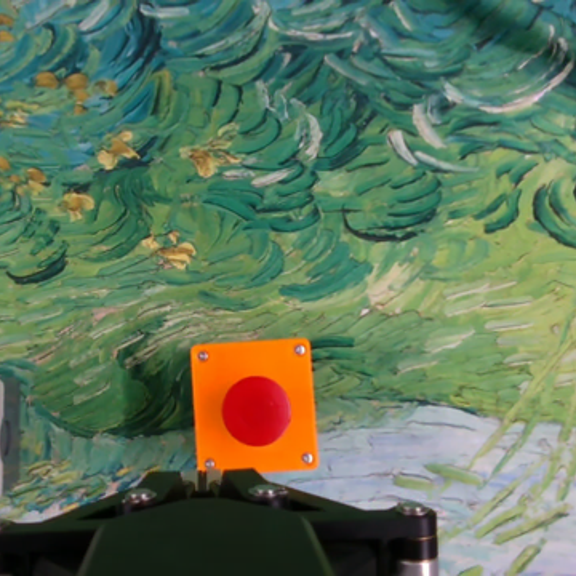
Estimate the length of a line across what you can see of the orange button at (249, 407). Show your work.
Actual span: about 7.1 cm
Opposite edges: (195, 410), (315, 404)
Span in pixels = sqrt((315 - 195)^2 + (410 - 404)^2) = 120 px
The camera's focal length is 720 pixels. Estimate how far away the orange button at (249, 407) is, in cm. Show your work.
Depth = focal length * actual span / span in pixels = 720 * 7.1 / 120 = 42.6 cm
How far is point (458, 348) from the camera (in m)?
0.496
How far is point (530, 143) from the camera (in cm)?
50.4
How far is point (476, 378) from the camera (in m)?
0.494
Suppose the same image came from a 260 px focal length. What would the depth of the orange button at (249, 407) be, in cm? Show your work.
Depth = focal length * actual span / span in pixels = 260 * 7.1 / 120 = 15.4 cm
